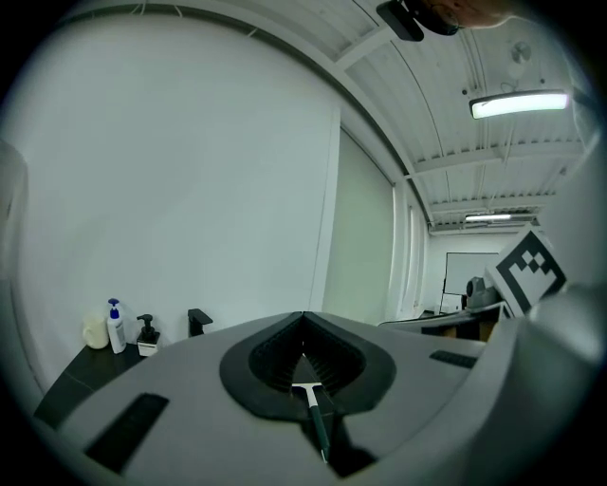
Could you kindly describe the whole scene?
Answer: A wide fisheye camera looks out over a grey and black gripper in a bright room with white walls and lit ceiling lights. On the left, a couple of pump bottles and a pale yellowish object sit on a dark surface, while a black-and-white patterned marker is visible on the right. A whiteboard stands in the background.
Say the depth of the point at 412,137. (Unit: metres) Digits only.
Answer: 1.280
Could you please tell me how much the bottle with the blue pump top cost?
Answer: I can't tell from the photo.
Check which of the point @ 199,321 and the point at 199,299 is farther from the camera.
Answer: point at 199,299
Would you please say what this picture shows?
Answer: It is a fisheye view from a gripper in a white-walled room, with pump bottles on a dark surface to the left and a small tool with a dark green handle near the center.
